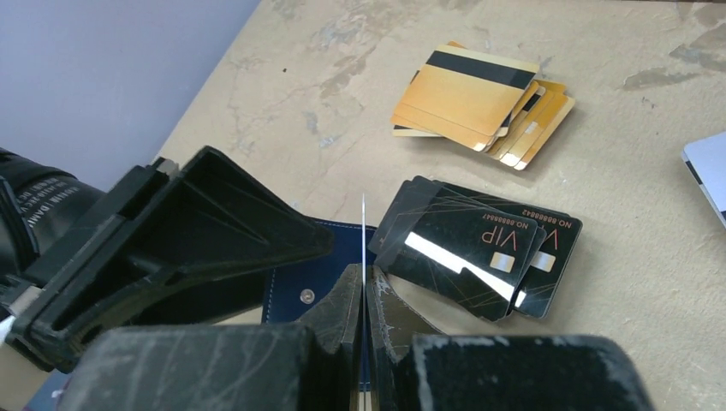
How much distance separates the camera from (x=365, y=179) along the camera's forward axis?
30.7cm

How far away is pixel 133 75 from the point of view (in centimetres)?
55.7

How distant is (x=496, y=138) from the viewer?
0.751 feet

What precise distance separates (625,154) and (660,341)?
99mm

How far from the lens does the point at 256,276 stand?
226 millimetres

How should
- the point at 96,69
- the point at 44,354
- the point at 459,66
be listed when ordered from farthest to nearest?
the point at 96,69, the point at 459,66, the point at 44,354

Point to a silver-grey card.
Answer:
(709, 167)

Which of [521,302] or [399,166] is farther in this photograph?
[399,166]

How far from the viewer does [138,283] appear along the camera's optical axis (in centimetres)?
14.2

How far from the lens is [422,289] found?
243mm

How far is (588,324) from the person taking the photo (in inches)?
7.32

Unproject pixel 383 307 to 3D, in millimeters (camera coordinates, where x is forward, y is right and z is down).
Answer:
(95, 3, 25)

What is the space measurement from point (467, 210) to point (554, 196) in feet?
0.175

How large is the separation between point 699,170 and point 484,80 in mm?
127

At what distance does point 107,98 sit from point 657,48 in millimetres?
657

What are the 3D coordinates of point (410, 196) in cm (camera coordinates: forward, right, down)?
(24.0, 2.6, -0.9)

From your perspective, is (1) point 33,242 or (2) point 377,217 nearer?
(1) point 33,242

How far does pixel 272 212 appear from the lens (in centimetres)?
19.0
